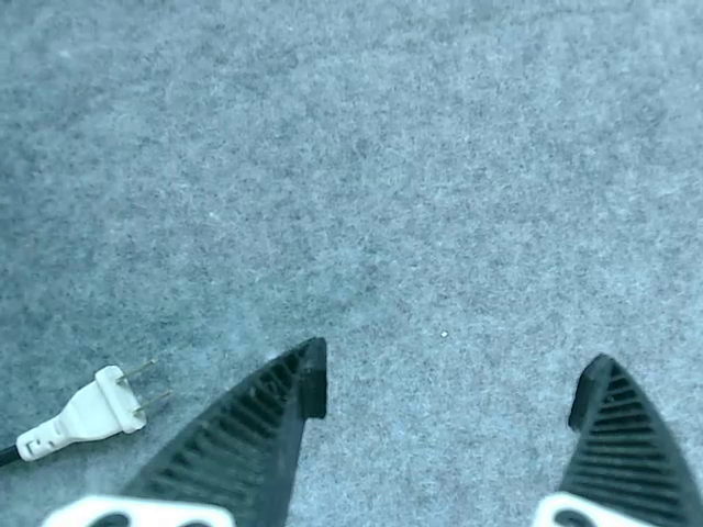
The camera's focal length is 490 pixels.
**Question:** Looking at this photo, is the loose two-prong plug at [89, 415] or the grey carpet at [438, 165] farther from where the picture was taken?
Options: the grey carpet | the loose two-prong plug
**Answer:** the grey carpet

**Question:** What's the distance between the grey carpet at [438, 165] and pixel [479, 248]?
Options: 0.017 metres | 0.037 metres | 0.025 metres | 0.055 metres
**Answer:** 0.037 metres

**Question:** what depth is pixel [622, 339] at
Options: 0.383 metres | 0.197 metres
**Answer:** 0.197 metres

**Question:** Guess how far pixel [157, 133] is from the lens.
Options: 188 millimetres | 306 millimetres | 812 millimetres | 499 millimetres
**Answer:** 188 millimetres

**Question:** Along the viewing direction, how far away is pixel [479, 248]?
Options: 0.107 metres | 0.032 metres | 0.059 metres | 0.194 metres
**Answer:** 0.194 metres

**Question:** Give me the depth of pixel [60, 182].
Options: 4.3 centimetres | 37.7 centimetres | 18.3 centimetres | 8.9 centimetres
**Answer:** 18.3 centimetres

